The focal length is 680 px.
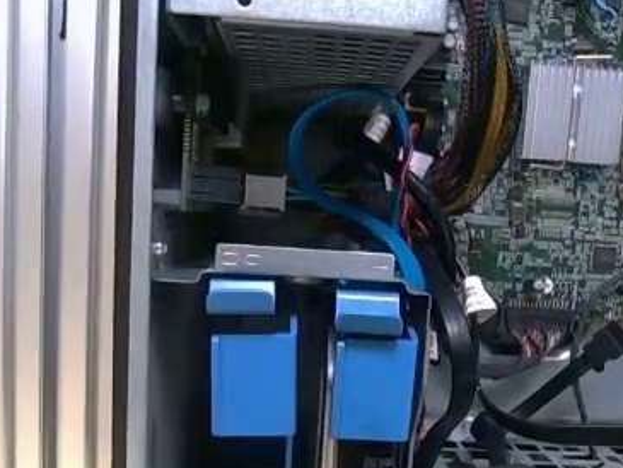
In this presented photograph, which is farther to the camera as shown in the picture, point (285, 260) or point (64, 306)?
point (64, 306)

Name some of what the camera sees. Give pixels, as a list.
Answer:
- blue cable [297,152]

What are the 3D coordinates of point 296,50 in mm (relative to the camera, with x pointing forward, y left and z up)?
(174, 4, 46)

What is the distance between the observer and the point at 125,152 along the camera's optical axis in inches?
5.96

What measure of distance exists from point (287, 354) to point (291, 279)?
0.061 feet

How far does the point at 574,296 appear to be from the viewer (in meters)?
0.305

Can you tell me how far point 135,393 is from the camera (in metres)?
0.153

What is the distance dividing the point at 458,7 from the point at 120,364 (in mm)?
171

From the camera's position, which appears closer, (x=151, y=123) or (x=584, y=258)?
(x=151, y=123)

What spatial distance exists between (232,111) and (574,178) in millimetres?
174

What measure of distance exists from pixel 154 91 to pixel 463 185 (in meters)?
0.124

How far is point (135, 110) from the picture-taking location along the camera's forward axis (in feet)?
0.496

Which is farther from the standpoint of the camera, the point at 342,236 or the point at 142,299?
the point at 342,236

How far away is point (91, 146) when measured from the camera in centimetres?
32.0

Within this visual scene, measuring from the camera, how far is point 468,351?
199 mm

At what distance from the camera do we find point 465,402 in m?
0.201

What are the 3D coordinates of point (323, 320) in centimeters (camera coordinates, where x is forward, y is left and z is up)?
(17.5, -0.3, -2.3)

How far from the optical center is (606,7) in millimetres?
289
